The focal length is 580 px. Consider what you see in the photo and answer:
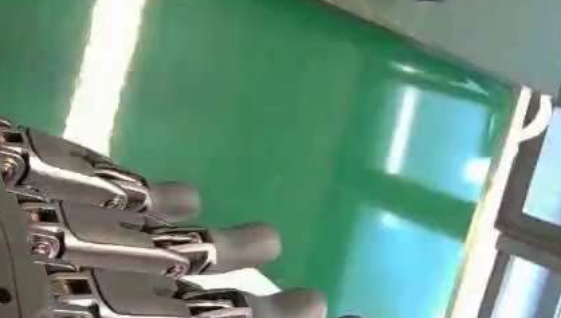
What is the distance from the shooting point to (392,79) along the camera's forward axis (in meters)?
0.50

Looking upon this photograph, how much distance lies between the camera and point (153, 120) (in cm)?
32.4

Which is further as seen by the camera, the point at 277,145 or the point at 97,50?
the point at 277,145

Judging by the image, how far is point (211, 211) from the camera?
0.39 meters

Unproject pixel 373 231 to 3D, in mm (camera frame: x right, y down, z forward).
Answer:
(88, 68, 564)

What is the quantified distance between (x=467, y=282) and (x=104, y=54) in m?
0.67

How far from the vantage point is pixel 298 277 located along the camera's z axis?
48.9 centimetres

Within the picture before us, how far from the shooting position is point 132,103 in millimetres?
310

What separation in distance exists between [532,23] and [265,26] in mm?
341

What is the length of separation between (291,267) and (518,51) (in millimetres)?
313

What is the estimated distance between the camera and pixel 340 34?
1.382 ft

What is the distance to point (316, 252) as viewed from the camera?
1.632 ft

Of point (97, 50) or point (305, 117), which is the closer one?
point (97, 50)

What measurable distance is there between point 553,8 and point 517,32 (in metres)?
0.08

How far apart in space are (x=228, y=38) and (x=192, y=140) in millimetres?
65

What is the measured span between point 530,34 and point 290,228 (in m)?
0.33

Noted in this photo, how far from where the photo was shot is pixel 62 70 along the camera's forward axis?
0.27m

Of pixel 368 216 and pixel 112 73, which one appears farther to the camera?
pixel 368 216

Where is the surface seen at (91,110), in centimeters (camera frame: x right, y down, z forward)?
(-9.7, -2.5, 29.3)

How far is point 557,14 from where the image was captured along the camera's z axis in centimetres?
61.4

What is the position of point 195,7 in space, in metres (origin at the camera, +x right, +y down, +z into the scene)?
(-0.048, -0.085, 0.319)
